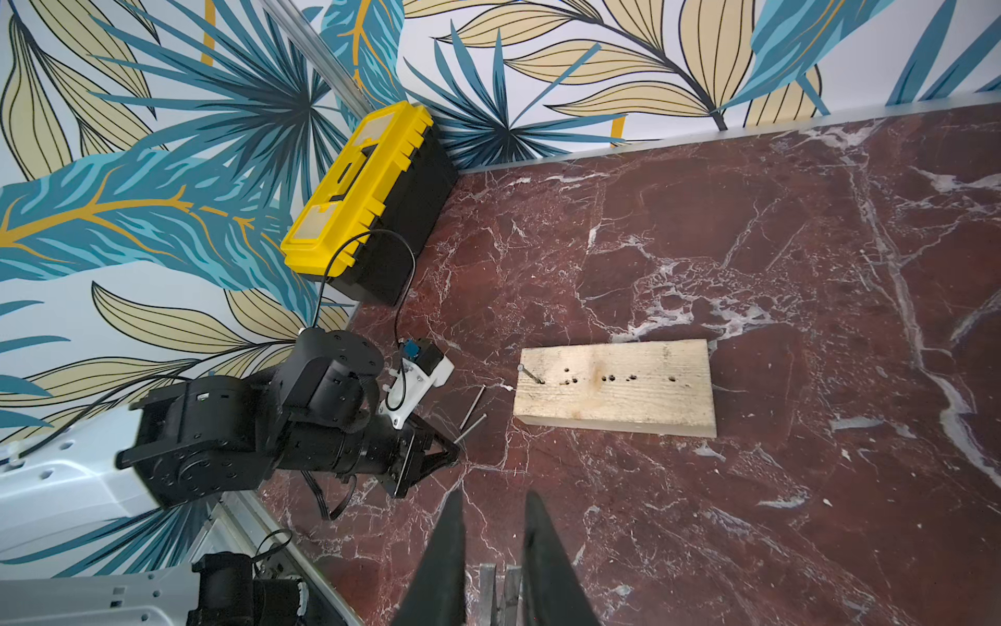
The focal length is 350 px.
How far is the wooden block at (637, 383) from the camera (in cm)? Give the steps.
Real span ≈ 20.0 cm
Edge pixels: (518, 376), (711, 388)
Apparent span = √((711 - 518)² + (388 - 376)²) = 193 px
Depth = focal length · real span / apparent span = 350 · 20.0 / 193 = 36.3 cm
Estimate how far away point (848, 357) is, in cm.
31.9
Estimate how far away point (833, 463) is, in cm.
29.2
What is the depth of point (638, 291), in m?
0.45
